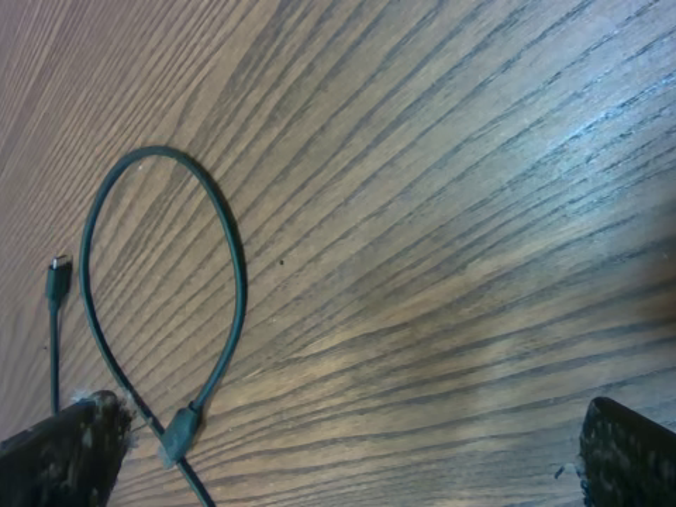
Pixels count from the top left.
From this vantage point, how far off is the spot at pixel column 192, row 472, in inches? Approx. 9.6 inches
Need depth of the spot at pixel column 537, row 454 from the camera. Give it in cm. Approx. 13.4 centimetres
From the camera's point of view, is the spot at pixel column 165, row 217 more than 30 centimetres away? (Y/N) N
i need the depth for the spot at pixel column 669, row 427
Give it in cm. Approx. 11.2 centimetres
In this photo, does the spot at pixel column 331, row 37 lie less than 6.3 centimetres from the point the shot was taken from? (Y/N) N
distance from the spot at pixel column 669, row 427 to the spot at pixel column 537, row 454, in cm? Approx. 3.7 centimetres
